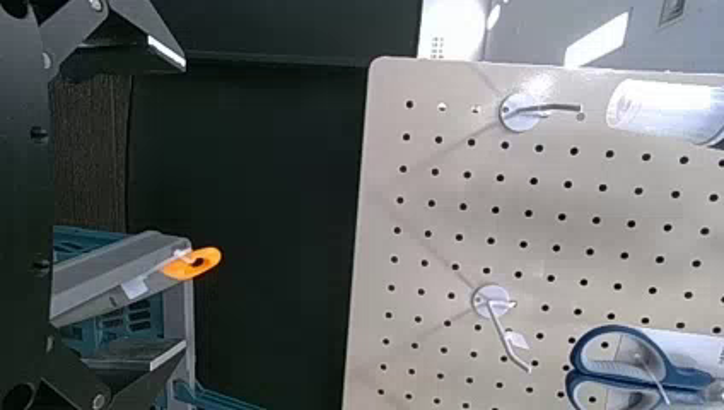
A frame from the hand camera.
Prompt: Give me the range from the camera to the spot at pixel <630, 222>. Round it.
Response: 0.32m

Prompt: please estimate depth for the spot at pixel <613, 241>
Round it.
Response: 0.33m

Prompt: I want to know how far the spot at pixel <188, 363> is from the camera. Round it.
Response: 0.29m

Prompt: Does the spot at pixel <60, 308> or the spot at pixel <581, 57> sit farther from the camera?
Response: The spot at pixel <581, 57>

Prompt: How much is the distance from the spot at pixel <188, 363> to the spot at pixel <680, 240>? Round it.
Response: 0.42m

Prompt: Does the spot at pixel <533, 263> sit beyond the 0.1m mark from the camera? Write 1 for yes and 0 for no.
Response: 1

